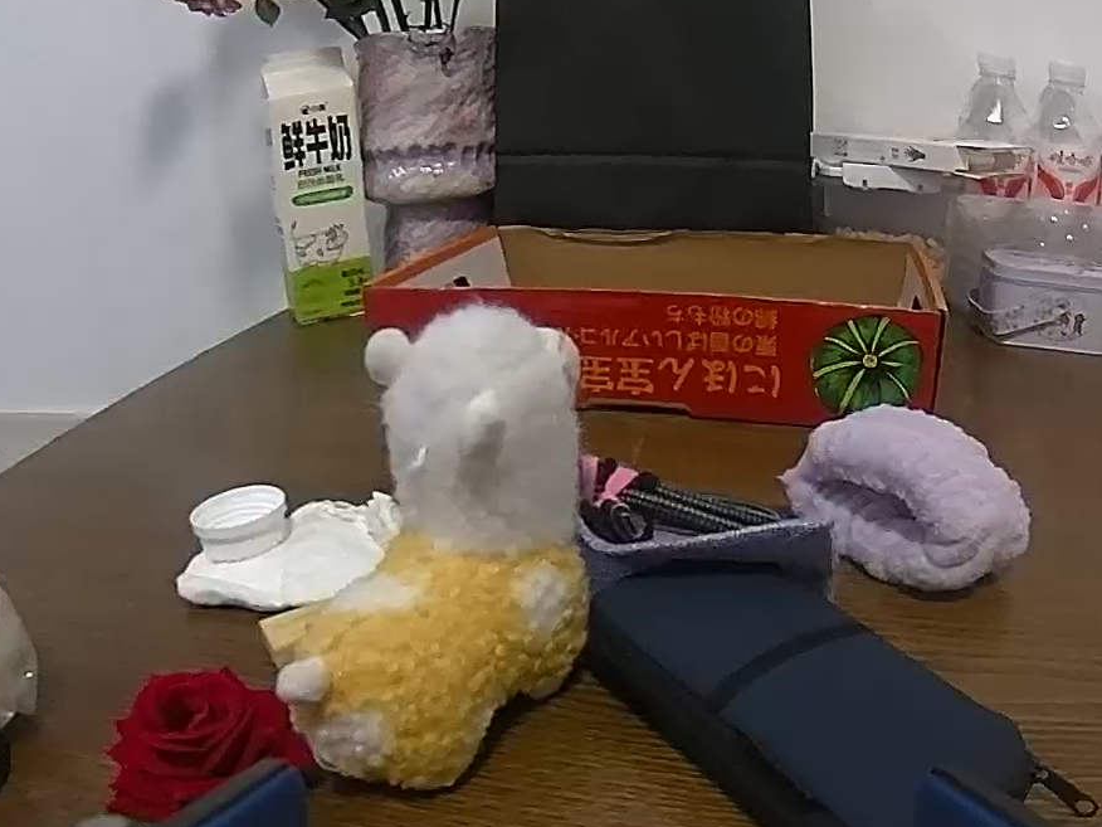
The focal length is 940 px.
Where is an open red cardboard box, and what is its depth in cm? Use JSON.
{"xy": [663, 348], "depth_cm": 49.2}
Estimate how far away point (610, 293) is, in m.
0.483
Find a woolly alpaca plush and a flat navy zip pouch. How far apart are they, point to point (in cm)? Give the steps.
Woolly alpaca plush: pixel (462, 574), depth: about 25.0 cm
Flat navy zip pouch: pixel (801, 713), depth: about 23.6 cm
Offset in the image plane: about 9.6 cm
Depth offset = 25.0 - 23.6 = 1.4 cm
Distance = sqrt(offset in the image plane^2 + depth offset^2) = sqrt(9.6^2 + 1.4^2) = 9.7 cm
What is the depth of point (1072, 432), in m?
0.499
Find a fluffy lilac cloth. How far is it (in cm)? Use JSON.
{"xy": [915, 499], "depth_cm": 32.4}
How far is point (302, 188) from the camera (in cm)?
69.4
